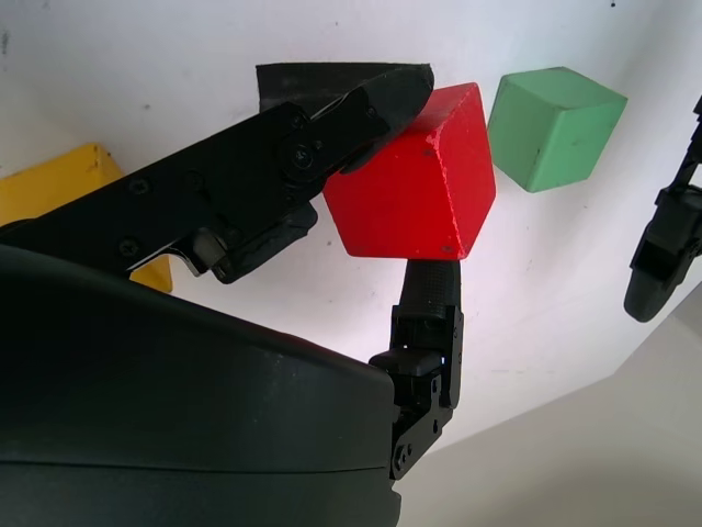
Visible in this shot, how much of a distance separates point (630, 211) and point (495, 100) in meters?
0.266

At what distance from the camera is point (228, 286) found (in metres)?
0.246

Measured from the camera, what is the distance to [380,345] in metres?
0.368

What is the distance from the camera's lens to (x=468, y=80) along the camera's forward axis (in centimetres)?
22.9

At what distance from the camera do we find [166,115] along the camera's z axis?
0.173 metres

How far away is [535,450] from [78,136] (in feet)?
2.881

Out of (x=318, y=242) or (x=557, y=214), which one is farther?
(x=557, y=214)

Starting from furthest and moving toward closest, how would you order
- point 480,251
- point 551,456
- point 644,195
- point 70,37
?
point 551,456 → point 644,195 → point 480,251 → point 70,37

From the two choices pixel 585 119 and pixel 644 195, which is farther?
pixel 644 195

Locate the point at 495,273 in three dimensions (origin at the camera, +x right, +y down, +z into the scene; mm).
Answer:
(121, 8, 386)

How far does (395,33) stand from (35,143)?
0.153m

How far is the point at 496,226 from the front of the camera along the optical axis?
335mm

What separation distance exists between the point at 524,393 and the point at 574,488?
23.1 centimetres

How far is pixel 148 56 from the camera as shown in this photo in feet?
0.516

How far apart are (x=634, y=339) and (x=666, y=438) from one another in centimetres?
23.1

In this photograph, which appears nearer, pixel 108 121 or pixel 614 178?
pixel 108 121

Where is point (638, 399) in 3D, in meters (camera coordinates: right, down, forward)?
(0.590, 0.284, 0.904)

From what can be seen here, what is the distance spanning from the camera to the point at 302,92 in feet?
0.631

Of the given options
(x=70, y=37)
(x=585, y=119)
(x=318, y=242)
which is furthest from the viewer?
(x=318, y=242)

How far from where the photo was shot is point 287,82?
186 millimetres

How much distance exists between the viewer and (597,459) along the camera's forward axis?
32.27 inches

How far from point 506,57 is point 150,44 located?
0.575 feet

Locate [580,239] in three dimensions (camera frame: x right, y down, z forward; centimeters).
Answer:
(21.5, -2.4, 41.9)
